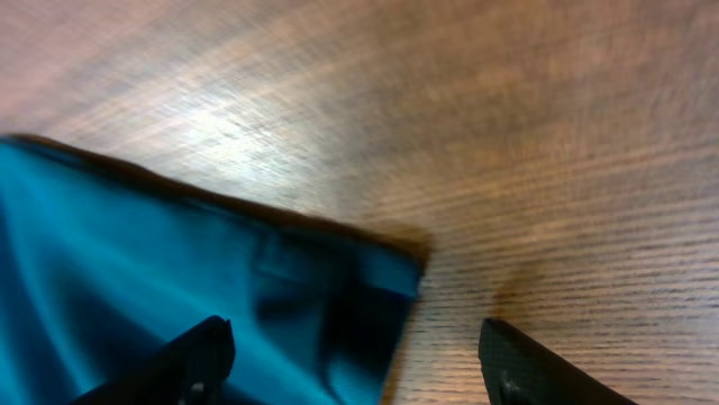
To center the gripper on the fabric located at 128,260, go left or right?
Easy: left.

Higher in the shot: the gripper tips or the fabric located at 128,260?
The fabric located at 128,260 is higher in the shot.

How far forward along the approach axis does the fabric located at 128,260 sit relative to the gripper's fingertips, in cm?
About 4.8 cm, forward only.

